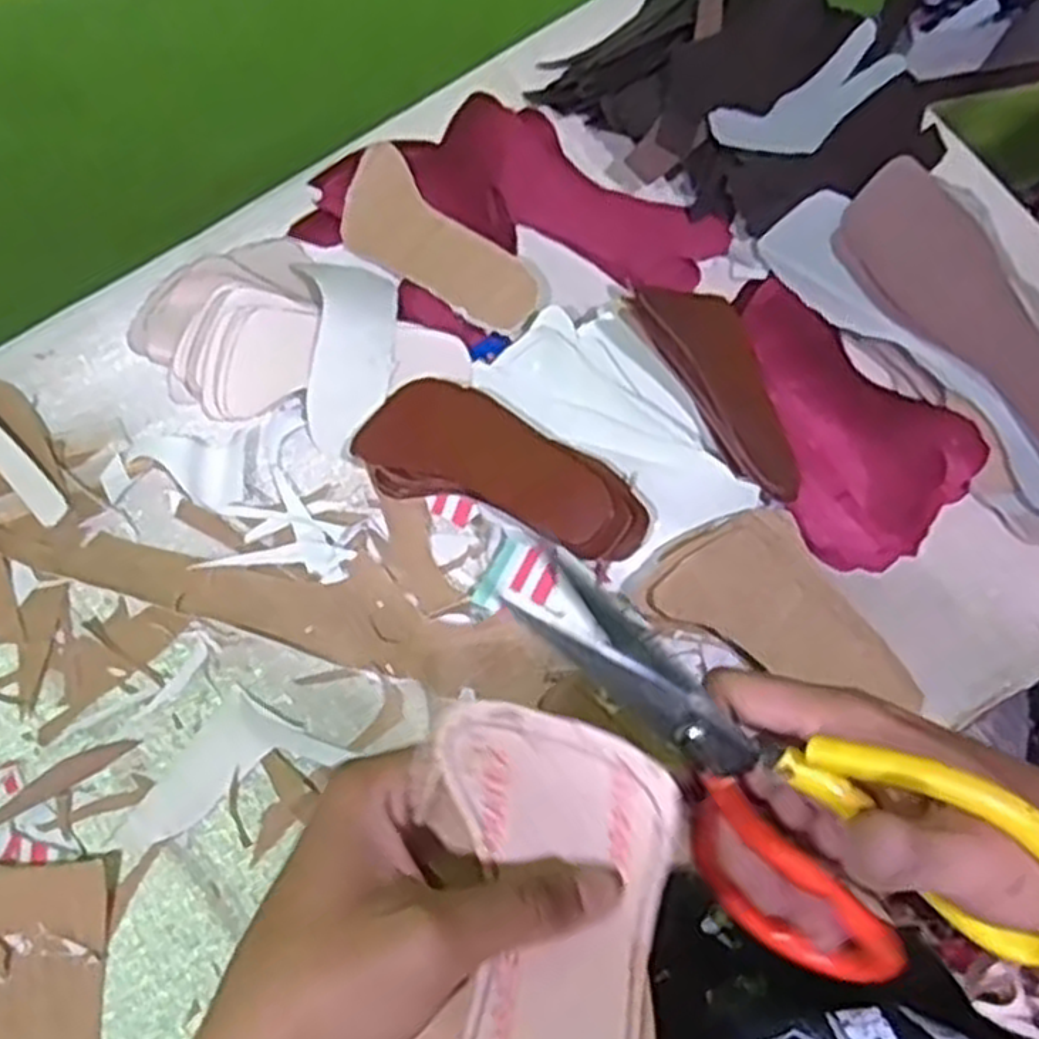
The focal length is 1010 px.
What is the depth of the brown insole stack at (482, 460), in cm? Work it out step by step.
Endpoints: (357, 432), (649, 526)
Real size ≈ 20.9 cm
Size in pixels = √((649 − 357)² + (526 − 432)²) = 307 px
Depth = focal length × real size ÷ size in pixels = 1010 × 20.9 ÷ 307 = 68.8 cm
